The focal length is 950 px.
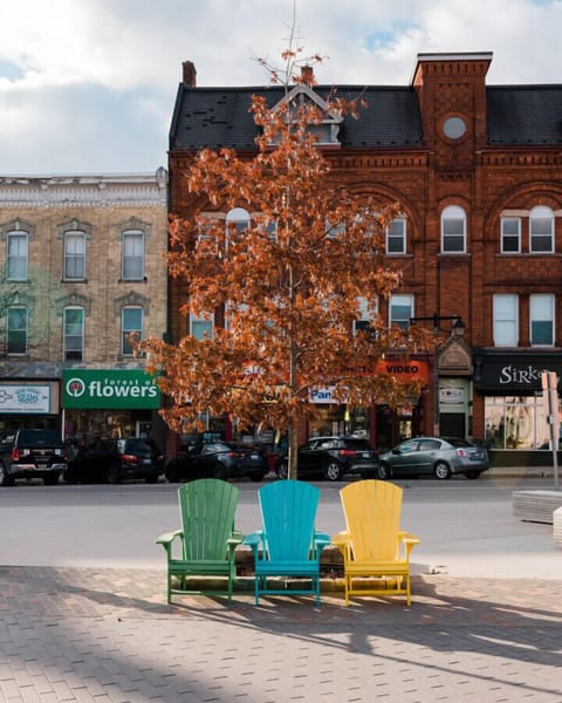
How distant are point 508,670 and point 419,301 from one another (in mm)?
29207

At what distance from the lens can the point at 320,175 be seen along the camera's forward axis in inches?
451

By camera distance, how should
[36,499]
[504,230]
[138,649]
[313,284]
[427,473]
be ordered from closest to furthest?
[138,649], [313,284], [36,499], [427,473], [504,230]

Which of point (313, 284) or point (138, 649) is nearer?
point (138, 649)

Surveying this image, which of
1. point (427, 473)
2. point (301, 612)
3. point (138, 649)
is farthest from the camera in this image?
point (427, 473)

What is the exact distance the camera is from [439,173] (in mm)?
35625

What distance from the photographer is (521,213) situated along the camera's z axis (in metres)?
35.4

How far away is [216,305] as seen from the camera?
11258 mm

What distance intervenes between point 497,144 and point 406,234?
4671mm

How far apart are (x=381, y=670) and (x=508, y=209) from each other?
3067 centimetres

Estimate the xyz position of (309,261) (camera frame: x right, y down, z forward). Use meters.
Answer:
(0.33, -1.05, 11.09)

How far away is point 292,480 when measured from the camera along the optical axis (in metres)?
9.87

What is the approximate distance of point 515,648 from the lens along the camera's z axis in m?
7.52

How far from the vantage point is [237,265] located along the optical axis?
1106 centimetres

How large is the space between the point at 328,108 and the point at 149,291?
996 inches

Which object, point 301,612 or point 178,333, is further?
point 178,333

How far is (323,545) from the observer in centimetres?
973

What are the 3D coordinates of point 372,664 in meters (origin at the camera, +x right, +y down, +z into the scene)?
(0.68, 2.32, 7.02)

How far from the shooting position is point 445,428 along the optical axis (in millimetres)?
35250

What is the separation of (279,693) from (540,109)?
33.7 meters

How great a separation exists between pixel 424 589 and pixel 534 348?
1039 inches

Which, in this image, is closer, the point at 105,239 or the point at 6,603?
the point at 6,603

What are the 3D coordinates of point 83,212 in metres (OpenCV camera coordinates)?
(-7.62, -5.36, 36.69)
